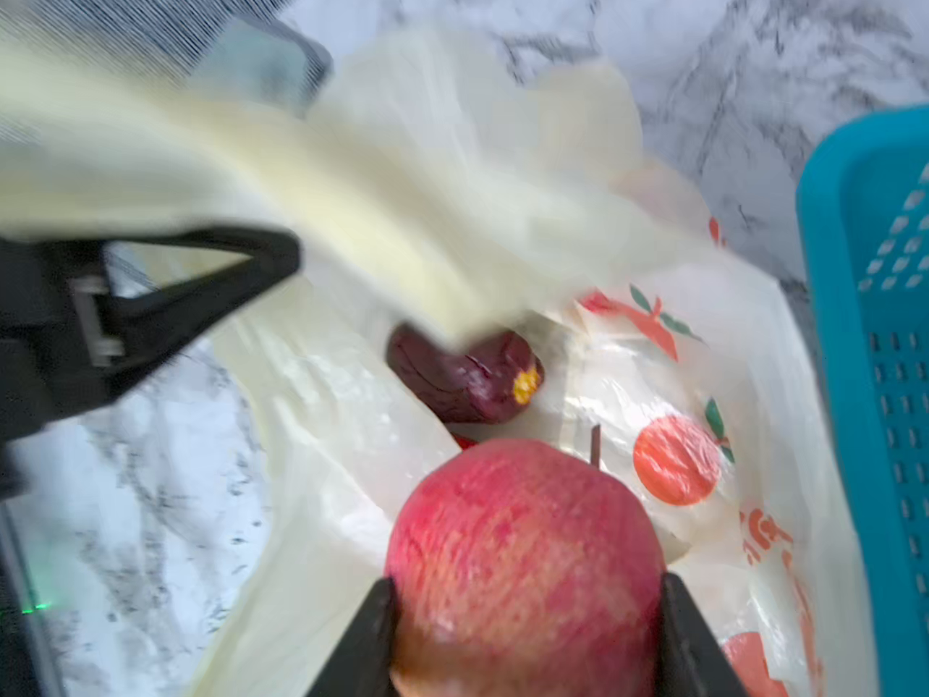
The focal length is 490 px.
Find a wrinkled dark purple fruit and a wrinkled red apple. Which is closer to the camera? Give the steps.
Wrinkled dark purple fruit: pixel (482, 383), depth ≈ 23.8 cm
Wrinkled red apple: pixel (526, 562), depth ≈ 8.1 cm
Depths: 8.1 < 23.8
Answer: wrinkled red apple
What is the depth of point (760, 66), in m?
0.33
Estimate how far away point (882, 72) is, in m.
0.31
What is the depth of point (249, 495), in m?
0.32
